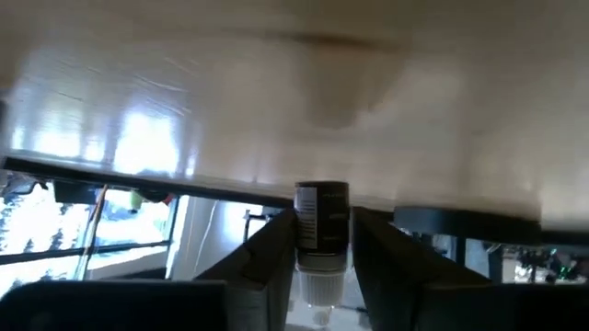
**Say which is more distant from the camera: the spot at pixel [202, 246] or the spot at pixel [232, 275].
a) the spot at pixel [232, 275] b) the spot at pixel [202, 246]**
b)

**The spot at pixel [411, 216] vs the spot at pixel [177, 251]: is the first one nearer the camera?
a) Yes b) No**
a)

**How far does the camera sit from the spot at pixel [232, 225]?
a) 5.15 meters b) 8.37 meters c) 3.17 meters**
c)

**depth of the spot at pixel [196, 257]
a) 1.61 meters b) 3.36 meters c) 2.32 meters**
b)

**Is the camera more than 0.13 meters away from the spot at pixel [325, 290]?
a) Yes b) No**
b)

